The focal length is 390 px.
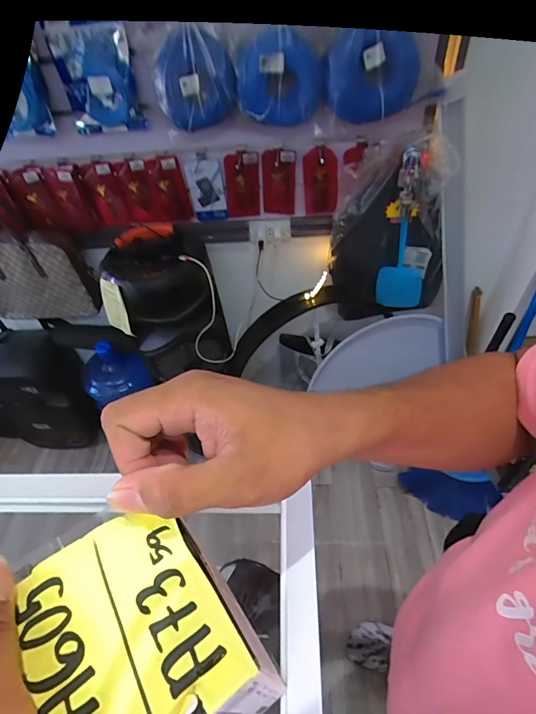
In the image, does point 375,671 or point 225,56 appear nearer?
point 225,56

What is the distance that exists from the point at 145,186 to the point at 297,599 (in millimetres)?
938

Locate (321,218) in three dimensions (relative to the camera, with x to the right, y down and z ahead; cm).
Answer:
(14.0, -36.0, 102.5)

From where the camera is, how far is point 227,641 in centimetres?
16.4

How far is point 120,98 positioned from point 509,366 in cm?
86.6

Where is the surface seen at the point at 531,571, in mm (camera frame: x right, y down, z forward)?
(147, 120, 220)

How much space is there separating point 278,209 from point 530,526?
91.2cm

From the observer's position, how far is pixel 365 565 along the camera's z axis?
1.277m

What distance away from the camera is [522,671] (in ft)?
0.717

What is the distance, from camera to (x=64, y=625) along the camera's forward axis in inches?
6.89

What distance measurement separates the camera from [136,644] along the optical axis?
0.167 m

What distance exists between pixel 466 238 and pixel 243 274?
2.081ft

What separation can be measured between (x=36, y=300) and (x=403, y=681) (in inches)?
47.39

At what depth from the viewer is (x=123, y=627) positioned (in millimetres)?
172

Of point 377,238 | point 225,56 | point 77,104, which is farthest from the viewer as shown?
point 377,238

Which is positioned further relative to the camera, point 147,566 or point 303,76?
point 303,76

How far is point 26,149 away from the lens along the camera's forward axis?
0.911 meters

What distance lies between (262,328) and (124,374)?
1.879ft

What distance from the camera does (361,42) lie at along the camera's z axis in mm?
619

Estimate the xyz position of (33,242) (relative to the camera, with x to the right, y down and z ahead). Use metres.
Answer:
(-0.593, -0.289, 0.998)

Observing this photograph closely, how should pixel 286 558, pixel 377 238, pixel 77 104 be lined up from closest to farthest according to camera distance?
pixel 286 558, pixel 77 104, pixel 377 238

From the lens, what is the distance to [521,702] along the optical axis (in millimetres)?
215

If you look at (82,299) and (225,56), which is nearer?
(225,56)
